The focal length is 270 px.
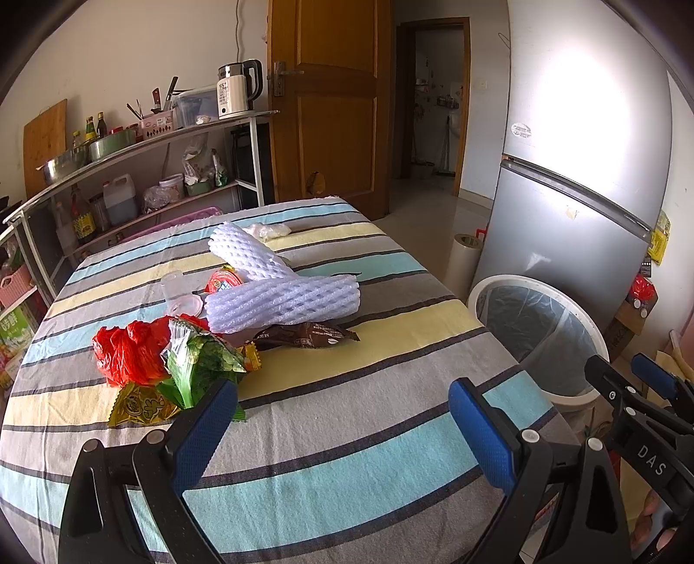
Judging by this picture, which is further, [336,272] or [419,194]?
[419,194]

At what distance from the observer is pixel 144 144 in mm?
603

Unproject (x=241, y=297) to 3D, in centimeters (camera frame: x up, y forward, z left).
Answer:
(0.4, 17.5, 7.1)

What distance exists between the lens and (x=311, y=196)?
1.306 metres

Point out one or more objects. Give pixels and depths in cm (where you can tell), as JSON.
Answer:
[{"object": "striped cloth", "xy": [347, 468], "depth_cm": 13.5}, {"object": "brown door", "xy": [334, 95], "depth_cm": 103.1}, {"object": "wooden board", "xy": [45, 139]}, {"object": "white kettle", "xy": [236, 90], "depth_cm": 68.0}, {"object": "metal shelf", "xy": [143, 145], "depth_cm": 60.3}]

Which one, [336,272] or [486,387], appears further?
[336,272]

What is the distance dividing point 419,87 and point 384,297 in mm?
3423

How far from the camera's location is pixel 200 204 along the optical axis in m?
1.113

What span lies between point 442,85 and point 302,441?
3.959m

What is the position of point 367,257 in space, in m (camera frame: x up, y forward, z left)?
(0.055, 0.316, -0.028)

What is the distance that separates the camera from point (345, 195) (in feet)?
4.724

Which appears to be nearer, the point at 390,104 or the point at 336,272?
the point at 336,272

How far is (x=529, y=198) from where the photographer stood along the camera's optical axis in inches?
21.24

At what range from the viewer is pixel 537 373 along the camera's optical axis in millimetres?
365

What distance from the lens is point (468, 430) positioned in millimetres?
88

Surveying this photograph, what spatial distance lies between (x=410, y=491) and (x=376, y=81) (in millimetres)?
1675

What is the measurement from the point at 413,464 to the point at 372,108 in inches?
63.45

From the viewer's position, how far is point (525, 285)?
363 mm
